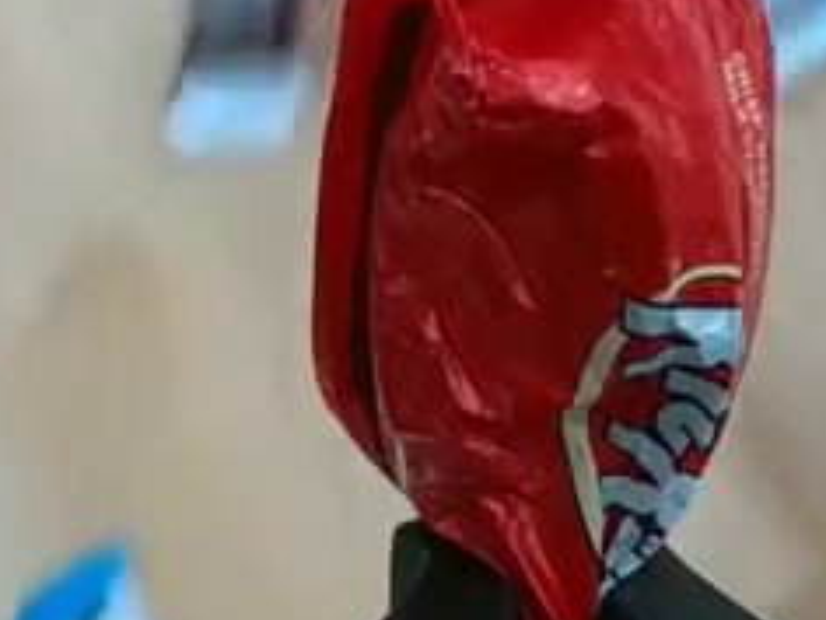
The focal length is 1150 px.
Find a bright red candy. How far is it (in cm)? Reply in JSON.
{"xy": [547, 292], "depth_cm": 8.9}
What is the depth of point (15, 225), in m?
0.282
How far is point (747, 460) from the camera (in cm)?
22.8
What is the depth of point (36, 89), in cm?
28.8
